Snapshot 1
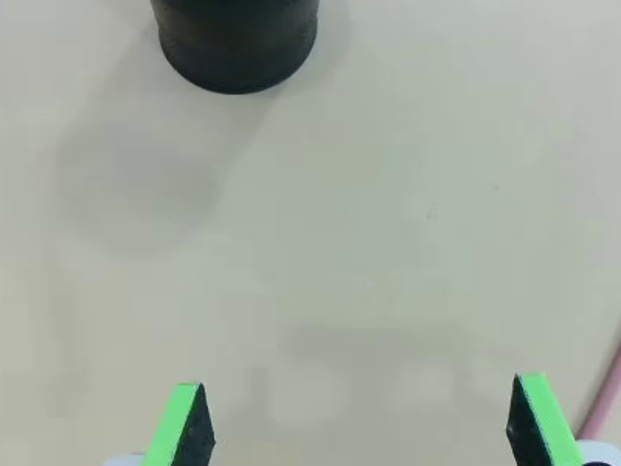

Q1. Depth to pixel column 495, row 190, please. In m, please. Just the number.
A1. 0.280

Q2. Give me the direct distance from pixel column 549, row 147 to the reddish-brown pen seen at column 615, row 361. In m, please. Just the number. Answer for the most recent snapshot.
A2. 0.124

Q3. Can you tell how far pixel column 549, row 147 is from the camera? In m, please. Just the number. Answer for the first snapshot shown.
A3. 0.286

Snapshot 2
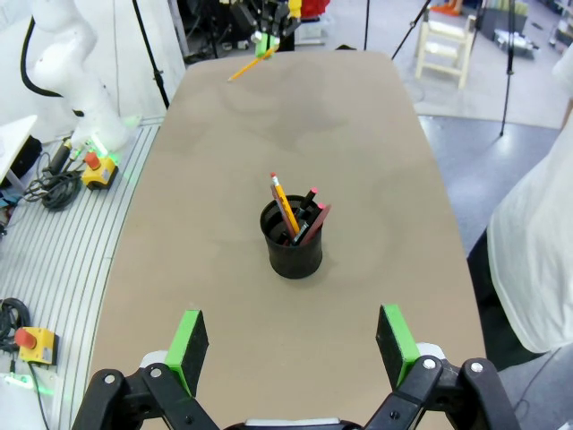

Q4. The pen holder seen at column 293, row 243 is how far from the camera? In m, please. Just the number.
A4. 0.424

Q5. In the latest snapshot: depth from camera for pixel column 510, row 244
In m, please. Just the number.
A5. 0.509

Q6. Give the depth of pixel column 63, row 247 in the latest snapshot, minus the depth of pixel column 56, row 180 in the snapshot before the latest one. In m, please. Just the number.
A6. 0.448

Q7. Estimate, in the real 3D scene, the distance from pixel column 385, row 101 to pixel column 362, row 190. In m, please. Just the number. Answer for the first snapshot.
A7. 0.049

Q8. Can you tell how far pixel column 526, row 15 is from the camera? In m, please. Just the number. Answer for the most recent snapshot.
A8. 2.756

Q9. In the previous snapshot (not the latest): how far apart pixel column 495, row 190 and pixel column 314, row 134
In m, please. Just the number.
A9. 0.097

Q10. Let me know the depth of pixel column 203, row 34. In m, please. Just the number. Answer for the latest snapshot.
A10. 2.936

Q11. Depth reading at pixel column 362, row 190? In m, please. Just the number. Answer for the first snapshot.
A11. 0.274

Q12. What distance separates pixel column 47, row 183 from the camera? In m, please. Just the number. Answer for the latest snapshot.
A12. 0.791

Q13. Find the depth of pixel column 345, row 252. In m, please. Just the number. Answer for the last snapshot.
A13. 0.502

